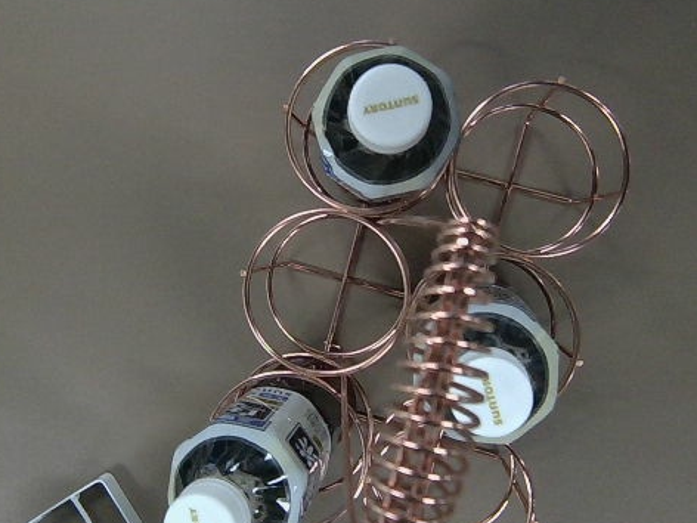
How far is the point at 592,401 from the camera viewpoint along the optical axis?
452mm

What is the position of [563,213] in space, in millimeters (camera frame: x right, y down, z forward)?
(140, -31, 451)

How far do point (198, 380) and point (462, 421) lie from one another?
0.240 m

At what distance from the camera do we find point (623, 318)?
0.449m

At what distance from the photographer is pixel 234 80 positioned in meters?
0.473

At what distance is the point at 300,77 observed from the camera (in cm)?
44.7

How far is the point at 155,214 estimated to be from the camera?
0.483 m

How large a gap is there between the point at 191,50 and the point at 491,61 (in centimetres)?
20.4

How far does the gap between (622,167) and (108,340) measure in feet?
1.213

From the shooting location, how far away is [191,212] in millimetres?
480

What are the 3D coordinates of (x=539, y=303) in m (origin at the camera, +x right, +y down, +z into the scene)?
(0.126, 0.028, 0.455)

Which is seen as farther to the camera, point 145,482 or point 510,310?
point 145,482

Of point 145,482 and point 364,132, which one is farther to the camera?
point 145,482

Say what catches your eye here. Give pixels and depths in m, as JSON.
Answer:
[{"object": "coiled handle", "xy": [431, 395], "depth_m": 0.284}]

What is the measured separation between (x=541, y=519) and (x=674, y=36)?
0.325m

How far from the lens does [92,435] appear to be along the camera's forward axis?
0.491 m

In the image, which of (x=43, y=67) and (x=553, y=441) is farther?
(x=43, y=67)

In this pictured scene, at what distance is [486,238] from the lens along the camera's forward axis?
28.2cm
